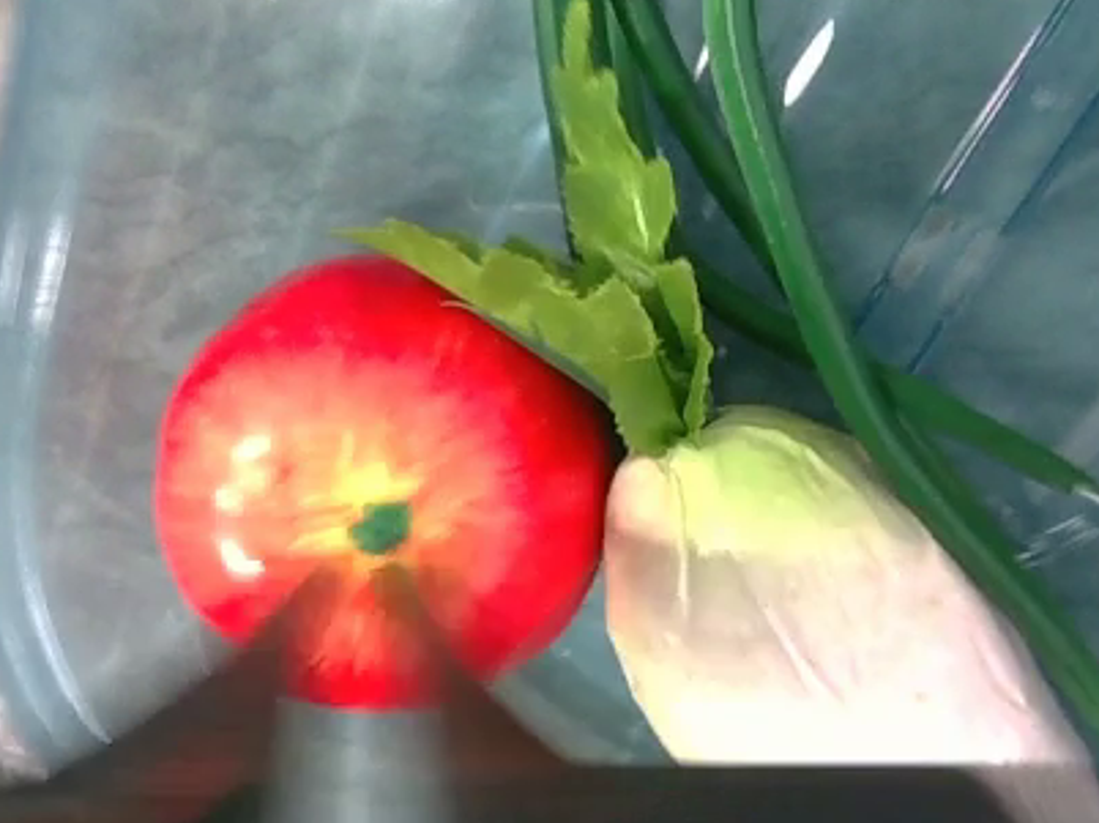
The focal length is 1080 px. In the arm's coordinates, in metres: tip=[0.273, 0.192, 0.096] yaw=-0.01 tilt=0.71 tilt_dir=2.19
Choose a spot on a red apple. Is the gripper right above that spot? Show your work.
Red apple: at (359, 427)
Where the gripper would land: (562, 431)
Offset right in the picture ≈ -0.006 m
Offset up in the picture ≈ 0.020 m
Picture right, in the arm's axes = (cos(yaw), sin(yaw)) = (cos(-0.01), sin(-0.01)) = (1.000, -0.010)
Picture up, in the arm's axes = (-sin(yaw), cos(yaw)) = (0.010, 1.000)
Move = offset right · picture right + offset up · picture up = -0.006 · (1.000, -0.010) + 0.020 · (0.010, 1.000) = (-0.006, 0.020) m
Goal = tip + move = (0.273, 0.192) + (-0.006, 0.020) = (0.267, 0.212) m
Distance to move = √((-0.006)² + 0.020²) = 0.021 m
Lined up (within 0.02 m)? 0.021 ≥ 0.02, so no
